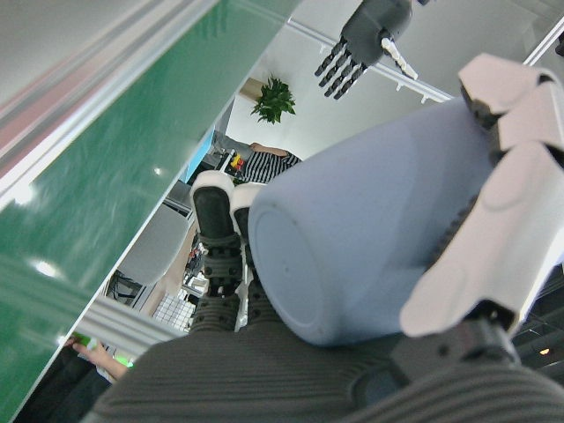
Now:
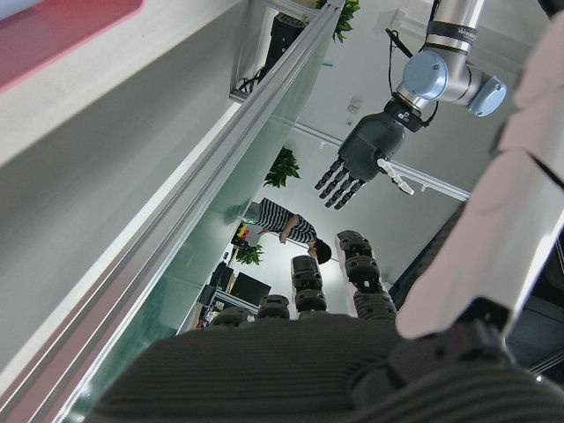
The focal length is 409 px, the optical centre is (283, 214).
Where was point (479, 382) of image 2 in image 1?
on the gripper
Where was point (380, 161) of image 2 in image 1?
[384, 41]
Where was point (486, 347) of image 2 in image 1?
on the gripper
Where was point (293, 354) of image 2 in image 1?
on the gripper
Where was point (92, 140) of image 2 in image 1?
out of view
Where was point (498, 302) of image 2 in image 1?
on the gripper
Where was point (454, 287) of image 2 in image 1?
on the gripper
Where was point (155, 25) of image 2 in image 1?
out of view
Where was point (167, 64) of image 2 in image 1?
out of view
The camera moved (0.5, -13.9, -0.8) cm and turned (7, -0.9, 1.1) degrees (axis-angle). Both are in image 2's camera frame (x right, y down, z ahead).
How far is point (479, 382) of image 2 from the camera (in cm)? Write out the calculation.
In image 1: it moves with the camera, so can't triangulate
Estimated depth ≈ 6.3 cm
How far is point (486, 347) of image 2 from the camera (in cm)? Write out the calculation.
In image 1: it moves with the camera, so can't triangulate
Estimated depth ≈ 6.9 cm
